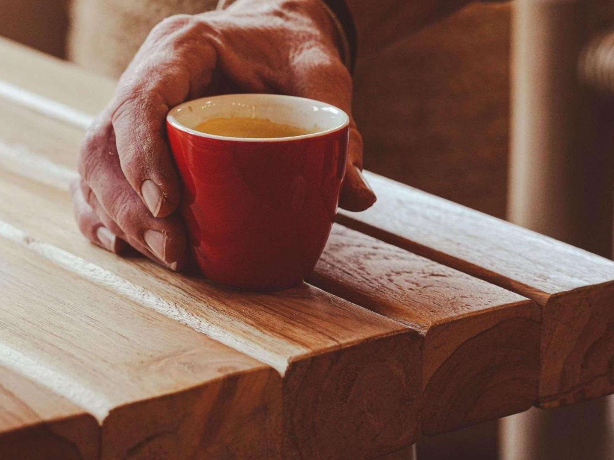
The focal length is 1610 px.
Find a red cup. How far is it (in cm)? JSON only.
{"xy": [258, 187], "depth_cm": 60.6}
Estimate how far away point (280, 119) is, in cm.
65.1
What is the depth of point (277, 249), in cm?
61.9
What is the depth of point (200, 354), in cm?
57.4
